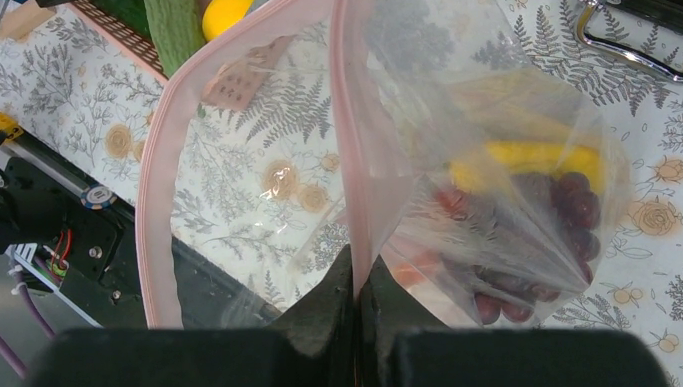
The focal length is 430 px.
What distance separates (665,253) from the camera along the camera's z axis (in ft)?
1.059

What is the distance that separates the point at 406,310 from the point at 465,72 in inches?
12.44

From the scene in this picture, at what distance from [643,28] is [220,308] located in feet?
1.522

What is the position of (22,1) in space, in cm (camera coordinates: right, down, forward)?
(-40.0, -24.1, 56.1)

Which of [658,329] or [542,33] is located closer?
[658,329]

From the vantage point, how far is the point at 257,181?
44.8 centimetres

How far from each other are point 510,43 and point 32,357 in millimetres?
652

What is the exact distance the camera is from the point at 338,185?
1.367 feet

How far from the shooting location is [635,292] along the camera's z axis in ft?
1.078

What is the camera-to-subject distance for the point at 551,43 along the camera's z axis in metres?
0.358

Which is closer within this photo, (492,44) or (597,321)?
(597,321)

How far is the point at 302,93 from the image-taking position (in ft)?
1.426

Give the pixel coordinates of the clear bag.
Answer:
[475, 105]

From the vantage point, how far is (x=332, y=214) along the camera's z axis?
0.419 m

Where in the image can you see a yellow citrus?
(227, 14)

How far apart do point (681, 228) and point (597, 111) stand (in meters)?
0.111

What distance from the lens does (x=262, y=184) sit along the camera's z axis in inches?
17.57

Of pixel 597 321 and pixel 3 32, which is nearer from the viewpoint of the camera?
pixel 597 321

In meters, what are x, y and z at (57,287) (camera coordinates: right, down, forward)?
(-0.345, 0.115, 0.536)
